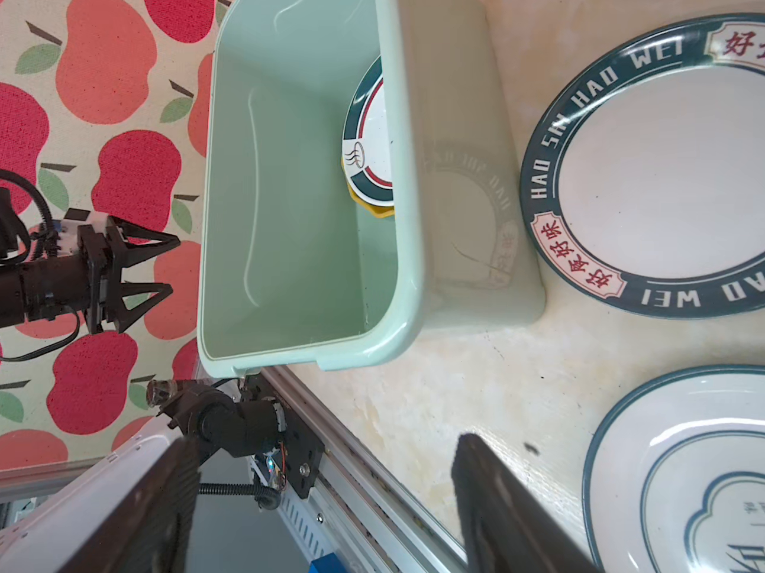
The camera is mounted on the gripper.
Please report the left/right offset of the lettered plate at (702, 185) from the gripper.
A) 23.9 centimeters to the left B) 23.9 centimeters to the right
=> B
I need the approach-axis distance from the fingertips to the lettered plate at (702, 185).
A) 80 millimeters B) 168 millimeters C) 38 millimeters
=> B
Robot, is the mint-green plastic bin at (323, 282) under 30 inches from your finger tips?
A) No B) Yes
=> B
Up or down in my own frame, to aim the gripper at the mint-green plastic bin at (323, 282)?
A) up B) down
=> B
